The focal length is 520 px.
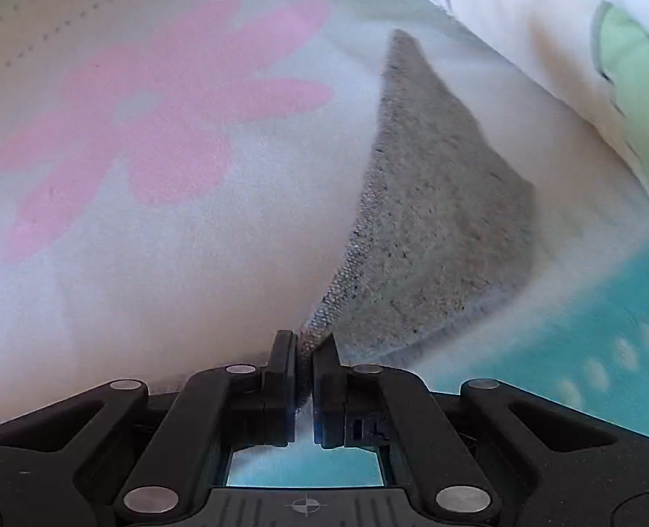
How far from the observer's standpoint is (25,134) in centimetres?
41.8

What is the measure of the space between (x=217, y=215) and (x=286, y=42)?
0.529 feet

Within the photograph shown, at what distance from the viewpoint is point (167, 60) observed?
41.1cm

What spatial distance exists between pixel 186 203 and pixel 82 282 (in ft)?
0.271

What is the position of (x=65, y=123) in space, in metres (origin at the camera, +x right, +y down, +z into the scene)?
(-0.220, -0.117, 0.407)

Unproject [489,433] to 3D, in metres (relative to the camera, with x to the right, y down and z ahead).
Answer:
(0.026, 0.027, 0.079)

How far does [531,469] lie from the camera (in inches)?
2.59

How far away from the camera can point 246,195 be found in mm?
313

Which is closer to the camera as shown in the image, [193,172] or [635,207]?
[635,207]

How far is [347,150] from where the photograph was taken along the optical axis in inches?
12.26

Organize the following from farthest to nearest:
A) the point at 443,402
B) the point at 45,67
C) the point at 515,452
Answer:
the point at 45,67, the point at 443,402, the point at 515,452

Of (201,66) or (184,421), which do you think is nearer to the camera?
(184,421)

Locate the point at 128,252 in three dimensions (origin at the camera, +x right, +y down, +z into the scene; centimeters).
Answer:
(-12.0, -0.6, 31.3)

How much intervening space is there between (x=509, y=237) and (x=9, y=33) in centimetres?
61.2

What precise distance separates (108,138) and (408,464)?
0.379m

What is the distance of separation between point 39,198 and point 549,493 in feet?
1.323

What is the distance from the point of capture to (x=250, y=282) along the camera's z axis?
0.283 meters

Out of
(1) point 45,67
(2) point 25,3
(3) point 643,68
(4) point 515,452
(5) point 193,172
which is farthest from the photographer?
(2) point 25,3

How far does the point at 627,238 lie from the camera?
0.815ft

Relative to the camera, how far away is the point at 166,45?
423mm

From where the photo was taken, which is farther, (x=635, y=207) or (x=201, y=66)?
(x=201, y=66)

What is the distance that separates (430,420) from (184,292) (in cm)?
22.8

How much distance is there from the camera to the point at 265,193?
31.0cm
